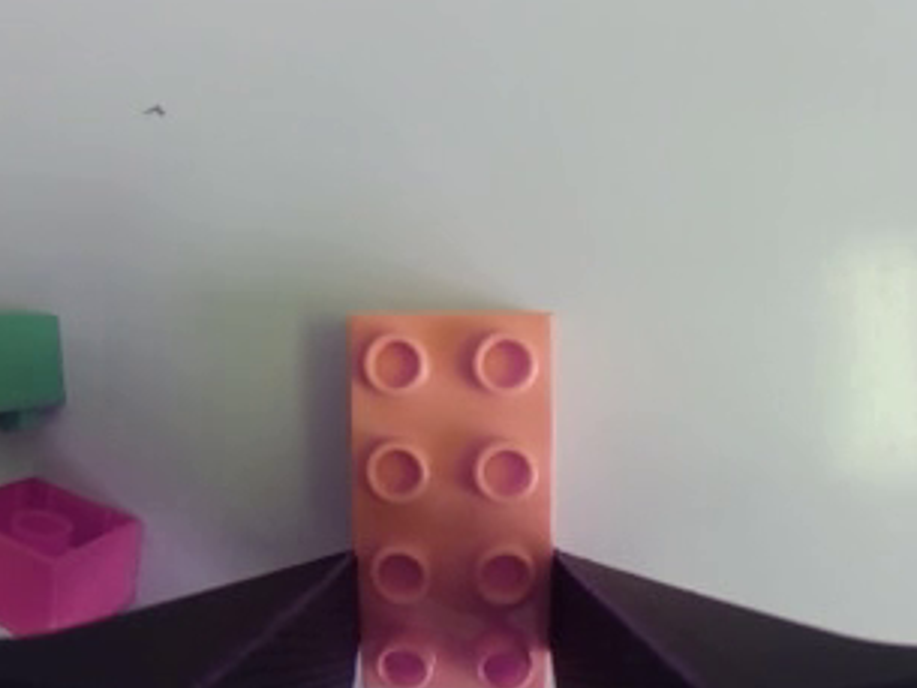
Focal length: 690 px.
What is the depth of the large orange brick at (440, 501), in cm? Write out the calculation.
Actual size ~ 3.2 cm
Endpoints: (353, 501), (551, 501)
Size in pixels = 551 - 353 = 198 px
Distance from the camera = focal length * actual size / size in pixels = 690 * 3.2 / 198 = 11.2 cm
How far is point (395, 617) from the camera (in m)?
0.108
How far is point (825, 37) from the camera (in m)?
0.112
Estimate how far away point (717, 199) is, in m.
0.116
